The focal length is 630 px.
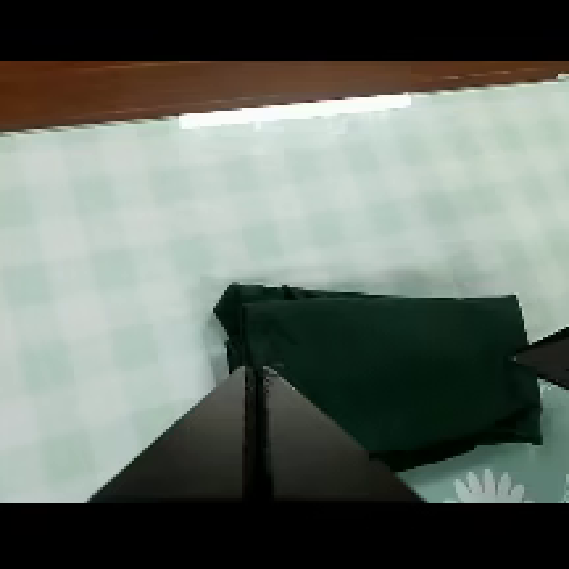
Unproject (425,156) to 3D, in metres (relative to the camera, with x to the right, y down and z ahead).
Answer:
(0.171, -0.155, 0.775)

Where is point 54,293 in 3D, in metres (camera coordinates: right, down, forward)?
(-0.207, 0.008, 0.562)

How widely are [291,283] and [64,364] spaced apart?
235 mm

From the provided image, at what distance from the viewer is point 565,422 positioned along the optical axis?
2.334 ft

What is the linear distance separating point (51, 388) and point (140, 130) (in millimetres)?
279

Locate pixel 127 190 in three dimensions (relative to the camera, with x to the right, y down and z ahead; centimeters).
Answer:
(-15.5, -9.3, 62.2)

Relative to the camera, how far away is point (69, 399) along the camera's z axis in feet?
1.759

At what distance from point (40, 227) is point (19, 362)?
12.8 cm

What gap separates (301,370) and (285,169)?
0.797 ft

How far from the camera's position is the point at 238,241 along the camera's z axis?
0.646 meters

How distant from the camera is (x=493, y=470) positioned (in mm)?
659

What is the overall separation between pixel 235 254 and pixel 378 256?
163 mm

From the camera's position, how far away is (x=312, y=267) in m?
0.665

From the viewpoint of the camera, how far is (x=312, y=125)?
0.731 m

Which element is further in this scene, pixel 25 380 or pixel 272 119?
pixel 272 119

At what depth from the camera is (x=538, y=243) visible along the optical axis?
0.790m

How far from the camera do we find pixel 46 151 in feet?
1.987

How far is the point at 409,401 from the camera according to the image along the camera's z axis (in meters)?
0.580

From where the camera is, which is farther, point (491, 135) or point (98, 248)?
point (491, 135)

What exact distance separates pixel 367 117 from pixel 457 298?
26.3 centimetres

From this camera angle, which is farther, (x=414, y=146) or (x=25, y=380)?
(x=414, y=146)
